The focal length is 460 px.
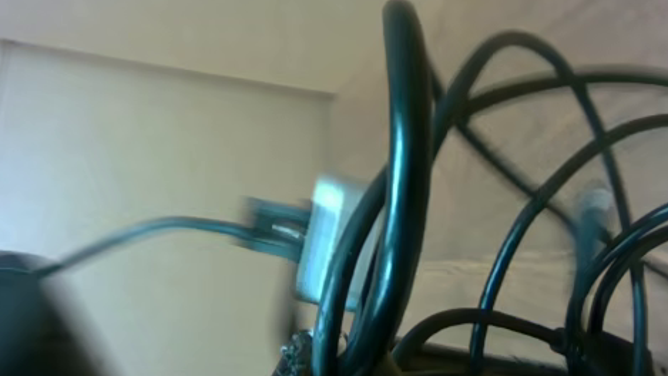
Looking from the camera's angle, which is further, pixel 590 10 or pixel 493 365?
pixel 590 10

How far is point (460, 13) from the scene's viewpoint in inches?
22.06

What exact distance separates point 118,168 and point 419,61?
94.0 centimetres

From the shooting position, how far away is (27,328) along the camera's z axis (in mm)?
100

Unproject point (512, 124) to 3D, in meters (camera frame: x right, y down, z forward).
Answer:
(0.181, -0.064, 0.460)

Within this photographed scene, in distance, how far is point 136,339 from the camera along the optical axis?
0.87 meters

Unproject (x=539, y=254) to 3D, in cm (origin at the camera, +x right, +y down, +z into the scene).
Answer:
(18.8, 6.1, 41.5)

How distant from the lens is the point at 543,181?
0.41m

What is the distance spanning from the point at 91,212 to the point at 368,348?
93.1 cm

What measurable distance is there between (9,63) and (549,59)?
0.93 m

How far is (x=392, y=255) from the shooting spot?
0.07 m

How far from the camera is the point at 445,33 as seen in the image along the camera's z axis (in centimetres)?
59.1

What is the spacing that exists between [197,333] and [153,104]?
46.2 centimetres

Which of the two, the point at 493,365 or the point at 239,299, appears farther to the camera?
the point at 239,299

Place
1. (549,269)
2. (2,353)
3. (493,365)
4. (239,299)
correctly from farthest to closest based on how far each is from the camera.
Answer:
(239,299) > (549,269) > (493,365) > (2,353)

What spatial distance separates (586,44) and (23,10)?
78.4 centimetres

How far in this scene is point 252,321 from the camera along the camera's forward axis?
3.101 feet

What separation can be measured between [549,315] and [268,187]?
69.7 cm

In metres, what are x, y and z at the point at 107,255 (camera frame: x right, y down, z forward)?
(-0.423, 0.127, 0.881)

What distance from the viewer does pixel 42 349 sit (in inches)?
3.92

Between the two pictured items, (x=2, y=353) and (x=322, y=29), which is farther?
(x=322, y=29)

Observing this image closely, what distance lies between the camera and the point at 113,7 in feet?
2.32

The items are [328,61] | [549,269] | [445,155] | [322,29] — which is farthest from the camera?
[328,61]
